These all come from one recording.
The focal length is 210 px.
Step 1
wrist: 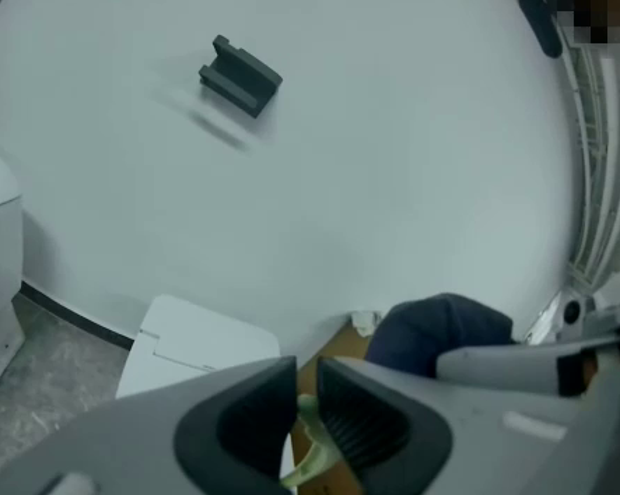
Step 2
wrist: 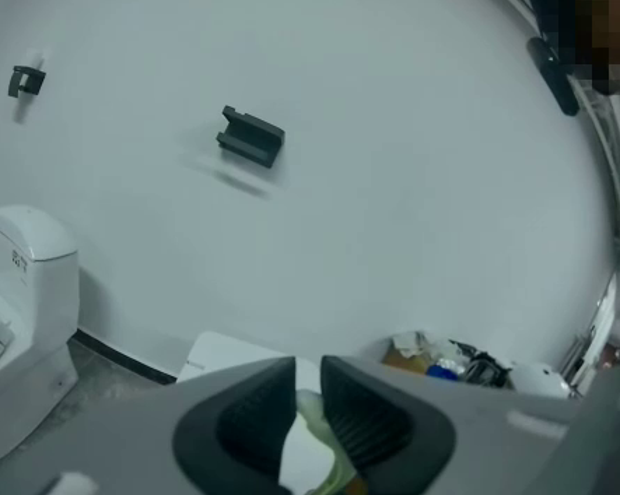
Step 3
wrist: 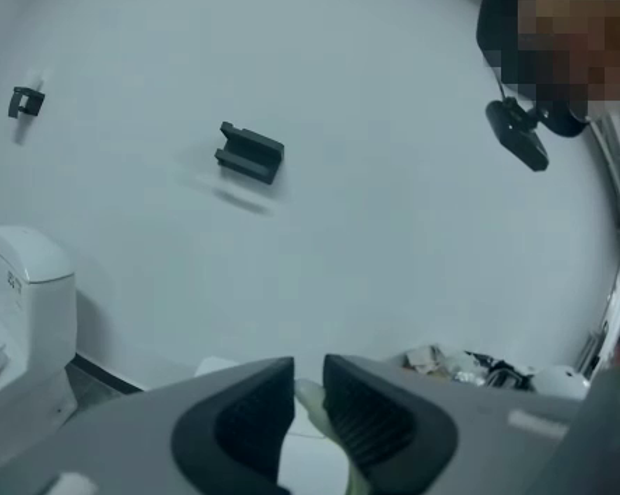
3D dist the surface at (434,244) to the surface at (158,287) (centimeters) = 94.1
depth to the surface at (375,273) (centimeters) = 66.7
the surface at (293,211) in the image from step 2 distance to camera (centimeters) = 63.9
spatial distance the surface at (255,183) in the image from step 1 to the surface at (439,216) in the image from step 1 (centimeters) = 67.6
